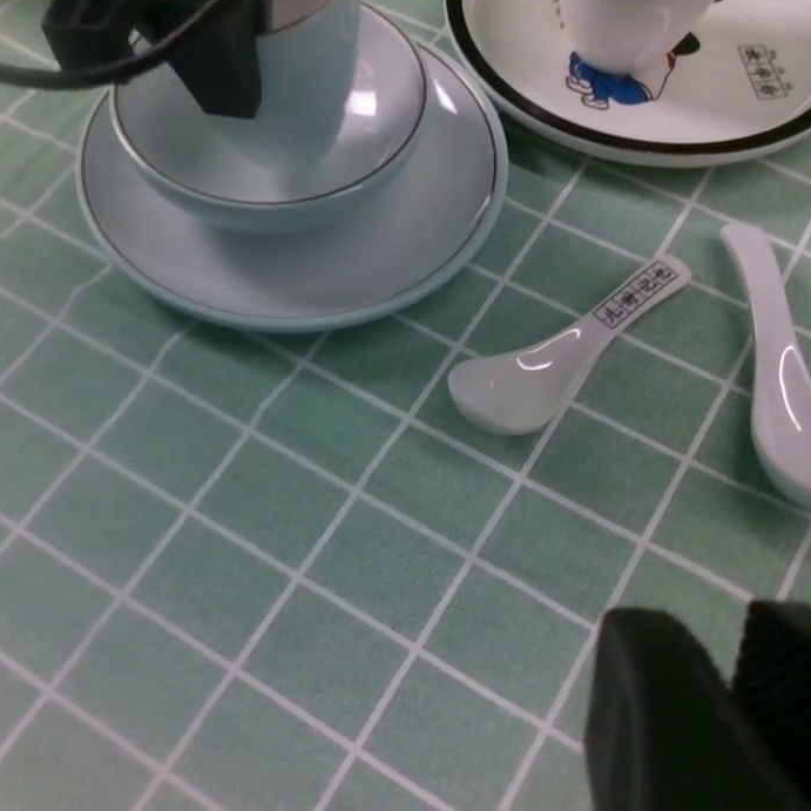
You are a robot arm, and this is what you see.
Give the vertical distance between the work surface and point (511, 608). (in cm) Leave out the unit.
0.0
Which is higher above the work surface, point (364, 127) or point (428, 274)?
point (364, 127)
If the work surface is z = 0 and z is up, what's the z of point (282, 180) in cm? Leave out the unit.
3.2
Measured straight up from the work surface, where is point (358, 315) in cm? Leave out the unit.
2.0
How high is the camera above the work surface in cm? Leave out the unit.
35.4
